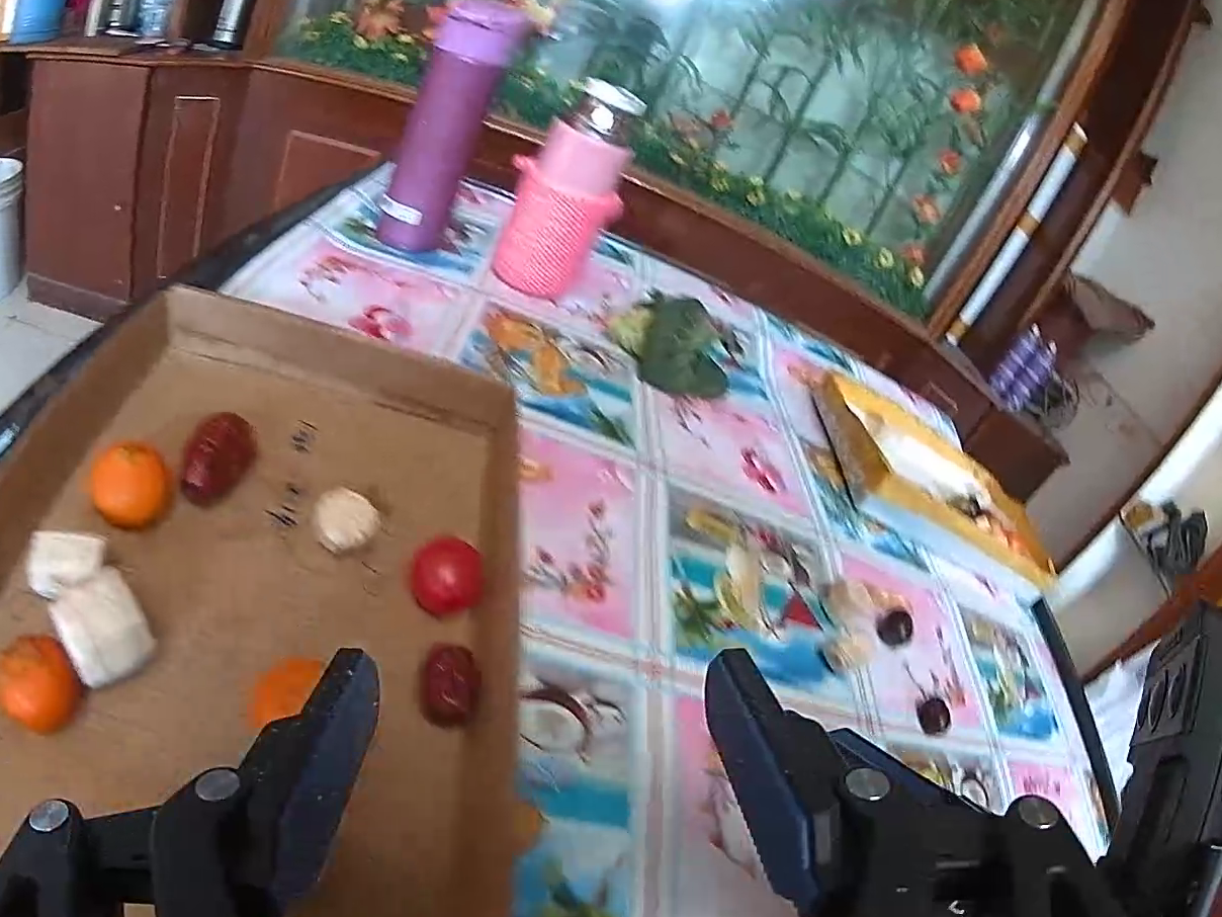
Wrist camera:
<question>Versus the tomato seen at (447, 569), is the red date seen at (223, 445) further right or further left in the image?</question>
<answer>left</answer>
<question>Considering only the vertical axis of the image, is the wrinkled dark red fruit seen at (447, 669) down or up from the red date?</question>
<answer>down</answer>
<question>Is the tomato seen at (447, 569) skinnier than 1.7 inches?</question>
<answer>yes</answer>
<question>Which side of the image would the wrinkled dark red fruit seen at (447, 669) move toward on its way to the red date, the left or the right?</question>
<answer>left</answer>
